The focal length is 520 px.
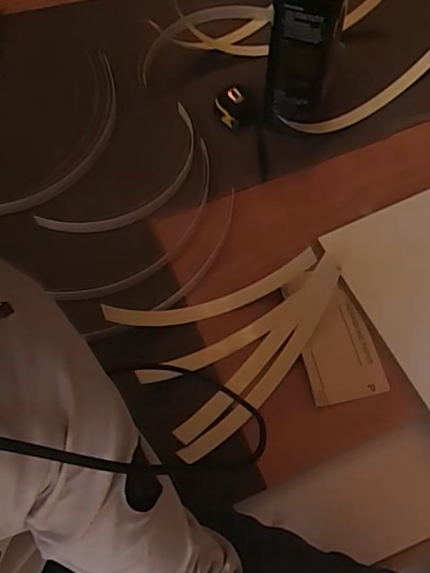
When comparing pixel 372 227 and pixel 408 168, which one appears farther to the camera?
pixel 408 168

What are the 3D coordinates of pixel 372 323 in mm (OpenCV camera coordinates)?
(209, 49, 679)

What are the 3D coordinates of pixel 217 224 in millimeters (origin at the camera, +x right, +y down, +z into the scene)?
(4, -92, 785)

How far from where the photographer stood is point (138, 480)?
1.090 ft

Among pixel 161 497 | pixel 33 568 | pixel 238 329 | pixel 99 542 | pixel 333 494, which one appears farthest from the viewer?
pixel 238 329

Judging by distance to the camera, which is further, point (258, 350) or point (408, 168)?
point (408, 168)

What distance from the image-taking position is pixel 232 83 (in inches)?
34.36

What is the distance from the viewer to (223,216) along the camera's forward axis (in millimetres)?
790

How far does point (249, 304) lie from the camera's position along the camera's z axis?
27.75 inches

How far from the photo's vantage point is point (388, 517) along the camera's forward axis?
610 millimetres

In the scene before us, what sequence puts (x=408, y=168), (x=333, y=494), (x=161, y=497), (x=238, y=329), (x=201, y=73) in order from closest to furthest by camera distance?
(x=161, y=497) < (x=333, y=494) < (x=238, y=329) < (x=408, y=168) < (x=201, y=73)

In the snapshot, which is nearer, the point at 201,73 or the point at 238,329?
the point at 238,329

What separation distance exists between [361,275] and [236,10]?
1.927 feet

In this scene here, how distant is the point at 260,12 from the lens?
96.8 cm

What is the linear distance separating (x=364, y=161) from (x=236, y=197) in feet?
0.704

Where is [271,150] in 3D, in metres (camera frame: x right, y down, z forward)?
(0.093, -0.224, 0.865)

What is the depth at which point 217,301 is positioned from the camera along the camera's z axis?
0.714 m

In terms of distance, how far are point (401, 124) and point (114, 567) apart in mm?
784

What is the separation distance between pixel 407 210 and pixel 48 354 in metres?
0.606

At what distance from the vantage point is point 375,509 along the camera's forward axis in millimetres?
615

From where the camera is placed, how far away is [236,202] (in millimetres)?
800

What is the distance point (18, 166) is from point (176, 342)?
0.465m

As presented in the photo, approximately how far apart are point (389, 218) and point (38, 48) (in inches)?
26.70
